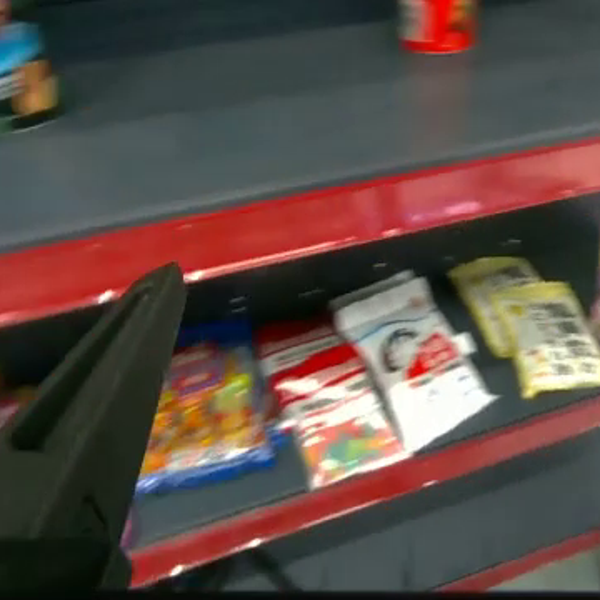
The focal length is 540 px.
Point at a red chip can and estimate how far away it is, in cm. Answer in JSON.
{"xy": [437, 27], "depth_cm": 49.1}
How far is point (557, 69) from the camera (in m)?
0.473
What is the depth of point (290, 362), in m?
0.743
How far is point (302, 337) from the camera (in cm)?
77.8
